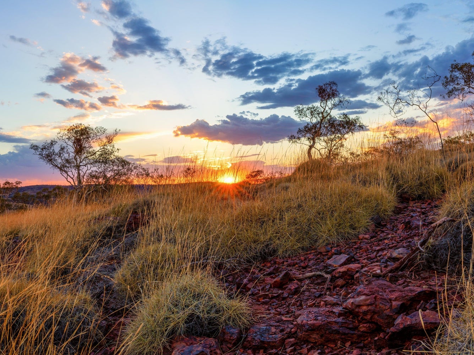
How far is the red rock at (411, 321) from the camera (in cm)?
240.0
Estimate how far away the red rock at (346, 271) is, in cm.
366.2
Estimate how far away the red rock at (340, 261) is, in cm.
408.6
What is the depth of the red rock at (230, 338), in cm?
290.4
